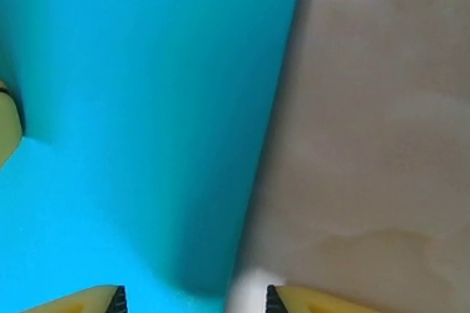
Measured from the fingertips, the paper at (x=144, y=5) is 6 centimetres away.
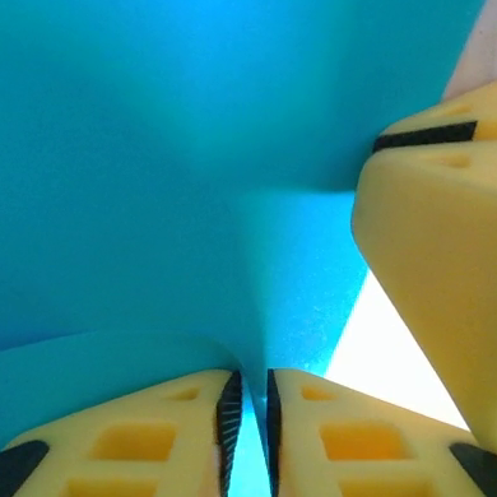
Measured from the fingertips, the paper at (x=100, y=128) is 6 centimetres away.
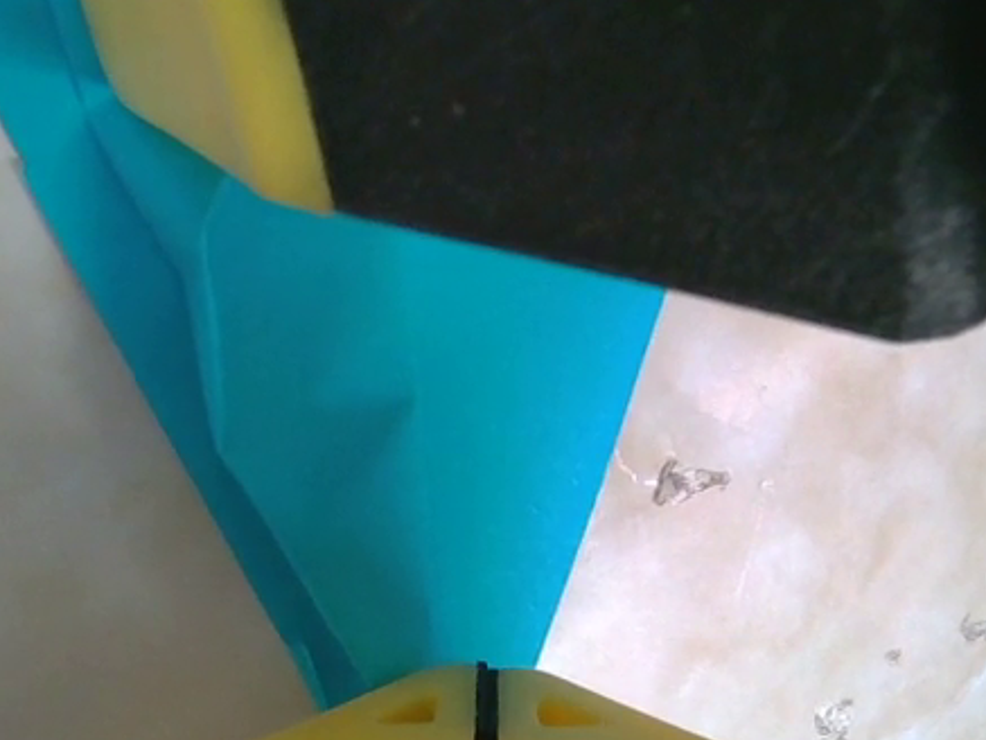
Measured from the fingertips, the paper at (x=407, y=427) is 3 centimetres away.
